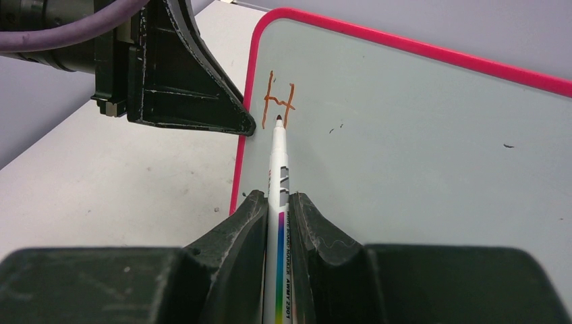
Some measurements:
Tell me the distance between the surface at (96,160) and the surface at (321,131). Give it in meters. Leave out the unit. 0.418
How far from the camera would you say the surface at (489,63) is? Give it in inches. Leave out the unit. 5.5
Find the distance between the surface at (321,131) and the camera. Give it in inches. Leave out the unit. 7.8
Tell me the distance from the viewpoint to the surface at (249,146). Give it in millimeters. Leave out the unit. 236
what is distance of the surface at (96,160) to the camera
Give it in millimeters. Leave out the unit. 463
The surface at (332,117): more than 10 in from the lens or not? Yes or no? No.
